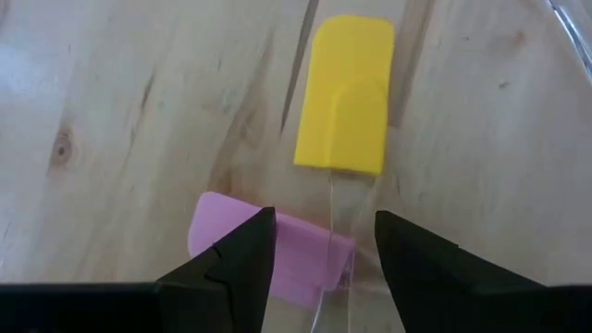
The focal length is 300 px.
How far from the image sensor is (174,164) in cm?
11.6

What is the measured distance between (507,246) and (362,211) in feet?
0.189

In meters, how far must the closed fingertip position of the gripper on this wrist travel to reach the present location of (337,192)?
0.012

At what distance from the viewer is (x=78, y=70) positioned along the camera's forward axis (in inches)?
4.65

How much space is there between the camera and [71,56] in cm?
11.9

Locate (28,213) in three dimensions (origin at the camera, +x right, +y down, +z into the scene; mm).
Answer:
(-107, 17, 117)

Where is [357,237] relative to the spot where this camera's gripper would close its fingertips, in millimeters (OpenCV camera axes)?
(12, 7, 5)

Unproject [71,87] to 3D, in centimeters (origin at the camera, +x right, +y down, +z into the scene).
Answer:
(-9.1, -3.3, 11.8)

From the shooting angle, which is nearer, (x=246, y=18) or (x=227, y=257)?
(x=227, y=257)

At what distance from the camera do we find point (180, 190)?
11.6 centimetres

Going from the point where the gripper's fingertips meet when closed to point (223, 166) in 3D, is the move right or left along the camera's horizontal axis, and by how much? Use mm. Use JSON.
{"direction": "left", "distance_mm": 39}

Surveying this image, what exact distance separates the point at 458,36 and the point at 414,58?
1.9 cm

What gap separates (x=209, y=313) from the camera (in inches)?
1.92

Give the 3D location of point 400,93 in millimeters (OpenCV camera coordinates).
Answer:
(39, -29, 116)

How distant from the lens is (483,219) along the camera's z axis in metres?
0.114

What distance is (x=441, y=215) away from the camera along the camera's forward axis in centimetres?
11.4

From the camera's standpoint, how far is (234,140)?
0.116m

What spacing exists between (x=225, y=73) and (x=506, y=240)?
12.7 cm

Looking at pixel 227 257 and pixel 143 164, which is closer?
pixel 227 257

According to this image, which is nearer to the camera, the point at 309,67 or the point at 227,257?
the point at 227,257

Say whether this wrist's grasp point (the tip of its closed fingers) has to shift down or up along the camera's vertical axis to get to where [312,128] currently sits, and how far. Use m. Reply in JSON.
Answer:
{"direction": "up", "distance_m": 0.034}

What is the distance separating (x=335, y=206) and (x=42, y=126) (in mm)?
120

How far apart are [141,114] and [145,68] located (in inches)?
0.71

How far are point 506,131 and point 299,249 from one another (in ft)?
0.300

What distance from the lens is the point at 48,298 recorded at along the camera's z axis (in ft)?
0.114
